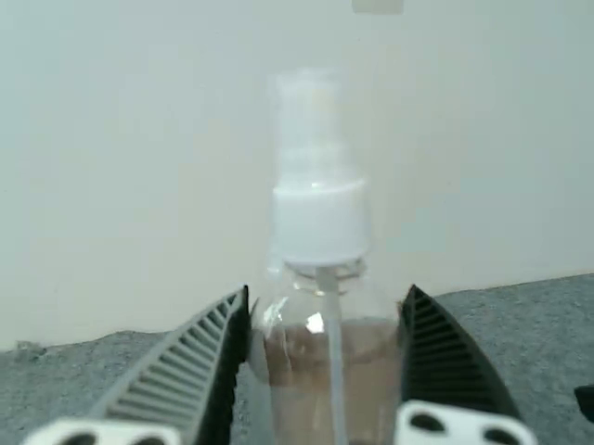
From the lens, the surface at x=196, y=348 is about 9.7 cm away.
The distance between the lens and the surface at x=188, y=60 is 49.6 cm.
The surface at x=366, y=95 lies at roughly 55.0 cm from the camera.
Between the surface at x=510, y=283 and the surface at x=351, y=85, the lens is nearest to the surface at x=351, y=85.
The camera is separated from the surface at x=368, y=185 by 59.9 cm.
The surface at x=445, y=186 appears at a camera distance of 61.6 cm.
